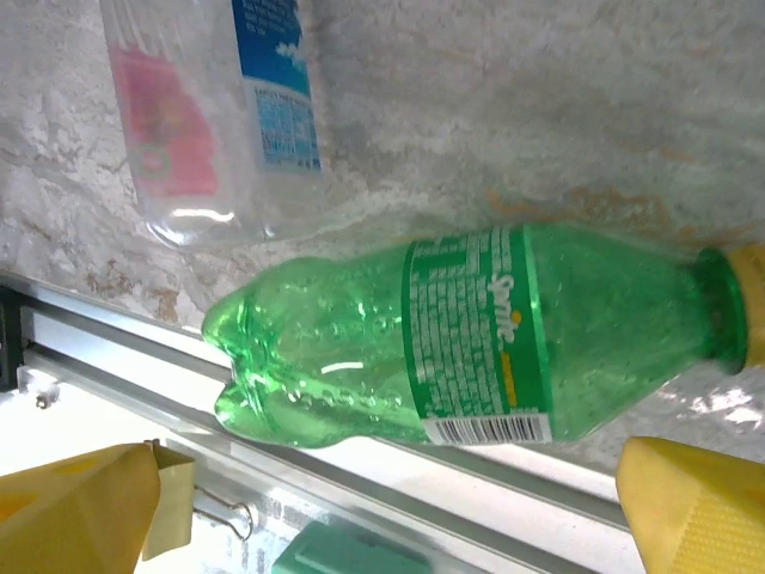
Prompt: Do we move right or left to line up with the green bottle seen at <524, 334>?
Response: right

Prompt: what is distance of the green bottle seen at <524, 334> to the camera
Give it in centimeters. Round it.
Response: 11

